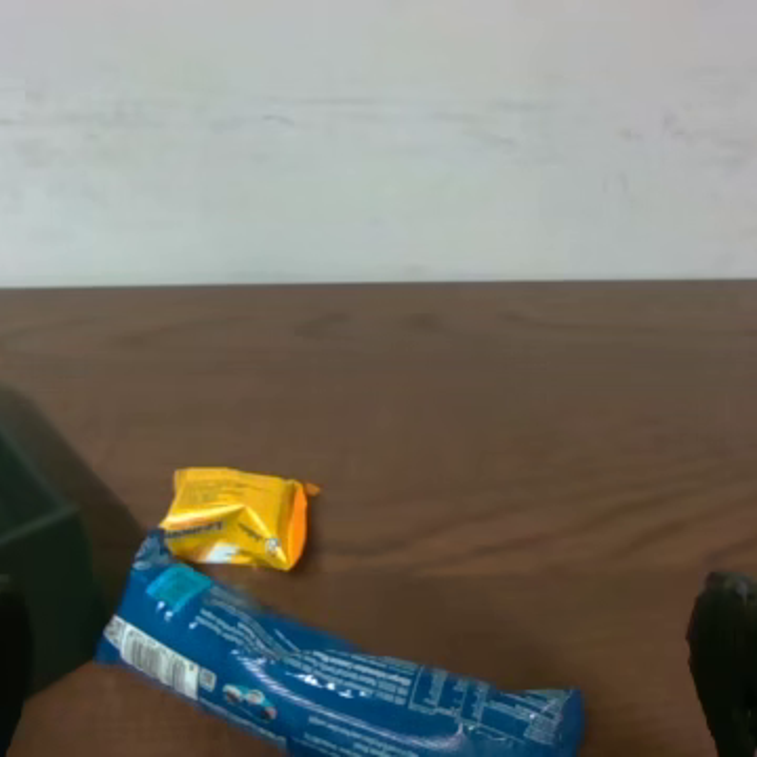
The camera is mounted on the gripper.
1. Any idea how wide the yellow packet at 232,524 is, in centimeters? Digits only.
4.1
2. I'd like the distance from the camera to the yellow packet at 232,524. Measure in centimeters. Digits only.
30.8
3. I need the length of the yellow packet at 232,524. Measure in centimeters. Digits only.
6.1
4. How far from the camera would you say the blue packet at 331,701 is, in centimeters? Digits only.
22.2
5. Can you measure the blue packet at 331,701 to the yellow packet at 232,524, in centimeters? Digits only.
10.6
